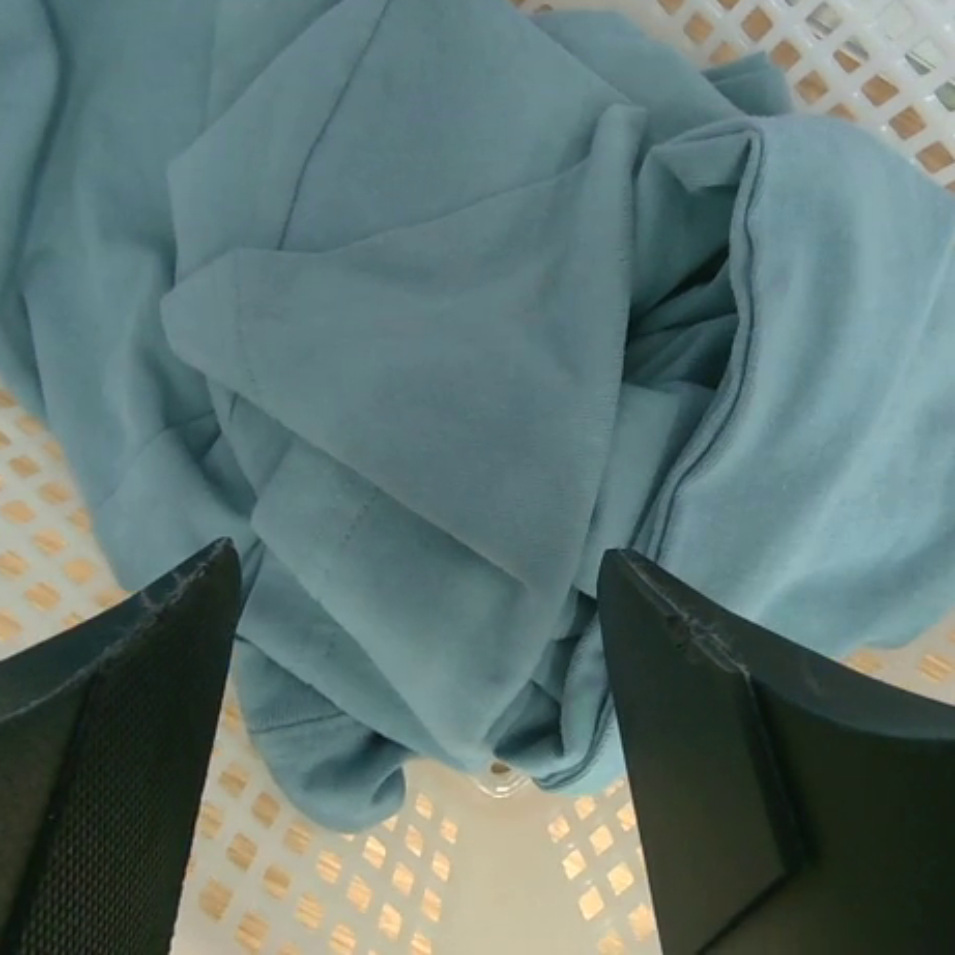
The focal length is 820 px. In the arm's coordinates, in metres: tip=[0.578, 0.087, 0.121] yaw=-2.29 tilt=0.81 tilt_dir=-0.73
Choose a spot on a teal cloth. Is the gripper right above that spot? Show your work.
Teal cloth: pixel (429, 293)
Going straight down, the gripper lands at: (424, 543)
Gap right in the image: about 0.002 m
Gap up in the image: about 0.054 m
Image right, in the arm's axes = (cos(yaw), sin(yaw)) = (cos(-2.29), sin(-2.29)) = (-0.659, -0.752)
Image up, in the arm's axes = (-sin(yaw), cos(yaw)) = (0.752, -0.659)
Move = gap right * image right + gap up * image up = 0.002 * (-0.659, -0.752) + 0.054 * (0.752, -0.659) = (0.039, -0.037) m
Goal = tip + move = (0.578, 0.087) + (0.039, -0.037) = (0.617, 0.050) m
Length of the move = sqrt(0.039^2 + (-0.037)^2) = 0.054 m
Lined up (within 0.02 m)? 0.054 >= 0.02, so no
